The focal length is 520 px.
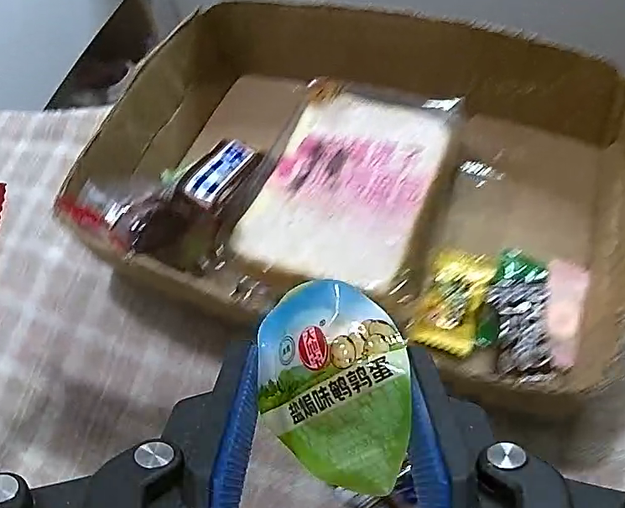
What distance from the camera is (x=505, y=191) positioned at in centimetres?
25.3

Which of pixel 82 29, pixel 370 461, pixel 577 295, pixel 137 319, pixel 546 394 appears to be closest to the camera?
pixel 370 461

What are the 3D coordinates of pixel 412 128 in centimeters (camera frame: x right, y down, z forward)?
(4.9, -6.1, 24.4)

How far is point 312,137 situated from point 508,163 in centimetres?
10.6

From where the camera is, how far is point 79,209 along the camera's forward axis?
0.736ft

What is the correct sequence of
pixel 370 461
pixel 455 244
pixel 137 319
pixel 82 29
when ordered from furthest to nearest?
pixel 82 29
pixel 137 319
pixel 455 244
pixel 370 461

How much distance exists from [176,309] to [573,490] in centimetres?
22.4

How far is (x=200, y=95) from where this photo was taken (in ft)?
1.025

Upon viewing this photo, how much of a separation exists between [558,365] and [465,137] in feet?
0.441

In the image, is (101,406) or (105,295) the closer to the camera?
(101,406)

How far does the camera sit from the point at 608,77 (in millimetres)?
217

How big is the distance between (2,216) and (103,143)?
13.8cm

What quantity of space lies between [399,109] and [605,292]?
0.432 feet

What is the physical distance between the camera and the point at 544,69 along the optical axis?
0.775ft

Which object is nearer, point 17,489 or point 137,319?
point 17,489

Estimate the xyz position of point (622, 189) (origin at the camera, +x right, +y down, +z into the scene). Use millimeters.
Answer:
(145, -29, 209)

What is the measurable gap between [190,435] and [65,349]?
0.215 metres

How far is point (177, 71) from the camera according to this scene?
0.955 feet

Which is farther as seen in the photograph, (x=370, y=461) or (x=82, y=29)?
(x=82, y=29)

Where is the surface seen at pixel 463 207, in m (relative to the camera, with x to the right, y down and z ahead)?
(0.076, -0.023, 0.253)

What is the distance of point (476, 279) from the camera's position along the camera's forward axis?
0.226 m

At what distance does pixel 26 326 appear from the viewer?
0.278 metres

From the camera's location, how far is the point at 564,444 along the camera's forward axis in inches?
7.73
